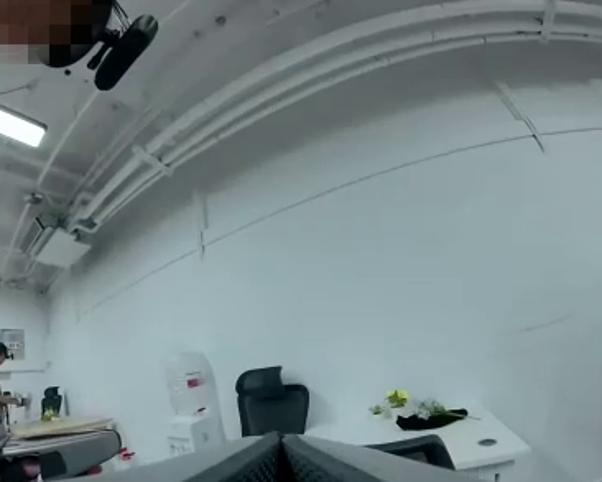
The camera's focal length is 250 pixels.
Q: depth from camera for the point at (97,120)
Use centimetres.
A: Around 229.8 cm.
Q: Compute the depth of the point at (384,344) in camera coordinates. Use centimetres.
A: Approximately 130.3 cm.
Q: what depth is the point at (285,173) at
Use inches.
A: 82.5 in from the camera.
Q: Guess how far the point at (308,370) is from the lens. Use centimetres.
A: Somewhere near 139.0 cm.
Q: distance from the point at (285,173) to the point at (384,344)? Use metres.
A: It's about 1.503 m.
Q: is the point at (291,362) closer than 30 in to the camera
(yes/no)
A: no
